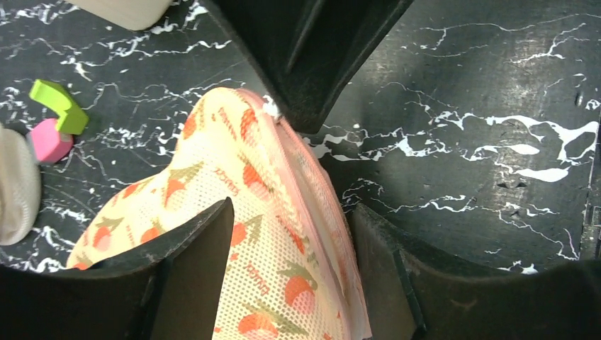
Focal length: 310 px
**After a vertical cut through the gripper's center, which piece, right or left, should I keep to get rid of the pink block at (51, 143)?
[a] left [b] right**
[b] right

**With col = 1 - int(2 * x / width), which index would the pink block at (51, 143) get, column 1 or column 0?
[a] column 0 [b] column 1**
[b] column 1

